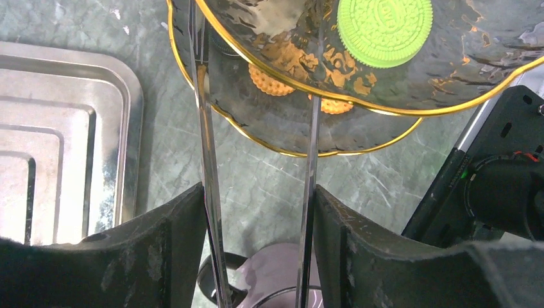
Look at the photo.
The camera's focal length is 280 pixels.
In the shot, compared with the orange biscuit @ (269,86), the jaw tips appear lower.
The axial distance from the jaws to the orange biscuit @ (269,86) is 10.8 centimetres.
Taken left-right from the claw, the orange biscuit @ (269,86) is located 0.3 centimetres to the right.
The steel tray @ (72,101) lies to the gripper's left.
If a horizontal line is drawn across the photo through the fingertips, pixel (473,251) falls below it.
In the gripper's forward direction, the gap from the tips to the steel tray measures 9.5 centimetres.
